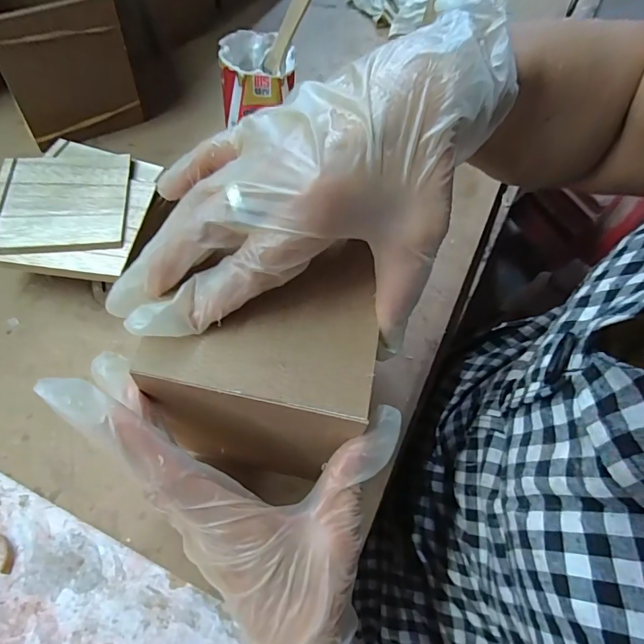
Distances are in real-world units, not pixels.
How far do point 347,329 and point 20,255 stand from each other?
0.26 m

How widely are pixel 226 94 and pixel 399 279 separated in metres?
0.29

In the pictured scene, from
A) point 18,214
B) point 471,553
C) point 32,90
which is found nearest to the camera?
point 471,553

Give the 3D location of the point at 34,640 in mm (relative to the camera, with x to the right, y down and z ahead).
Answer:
(-163, 180, 194)

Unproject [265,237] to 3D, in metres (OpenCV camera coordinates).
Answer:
(-0.025, -0.033, 0.177)

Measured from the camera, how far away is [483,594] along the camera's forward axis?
27.6cm

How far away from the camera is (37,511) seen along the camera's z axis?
23.2 cm

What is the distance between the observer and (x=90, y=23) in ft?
1.22

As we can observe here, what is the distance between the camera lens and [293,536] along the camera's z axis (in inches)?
6.83

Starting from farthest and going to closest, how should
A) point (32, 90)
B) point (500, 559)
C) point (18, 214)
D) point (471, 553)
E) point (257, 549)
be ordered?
1. point (32, 90)
2. point (18, 214)
3. point (471, 553)
4. point (500, 559)
5. point (257, 549)

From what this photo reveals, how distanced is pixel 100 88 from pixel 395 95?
35.7 cm

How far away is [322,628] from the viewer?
0.16 m

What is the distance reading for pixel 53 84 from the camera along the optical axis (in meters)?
0.39

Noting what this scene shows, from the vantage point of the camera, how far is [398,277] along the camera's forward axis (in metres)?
0.20

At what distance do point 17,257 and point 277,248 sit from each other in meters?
0.25

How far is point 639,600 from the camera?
0.483ft

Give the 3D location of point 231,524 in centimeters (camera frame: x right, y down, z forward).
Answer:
(-3.9, 8.6, 16.4)

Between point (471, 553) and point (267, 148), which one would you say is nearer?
point (267, 148)

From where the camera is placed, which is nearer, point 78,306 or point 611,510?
point 611,510

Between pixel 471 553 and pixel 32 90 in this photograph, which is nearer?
pixel 471 553

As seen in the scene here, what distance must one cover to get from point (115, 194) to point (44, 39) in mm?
147

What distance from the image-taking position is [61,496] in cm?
23.6

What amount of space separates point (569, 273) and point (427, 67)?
0.94 meters
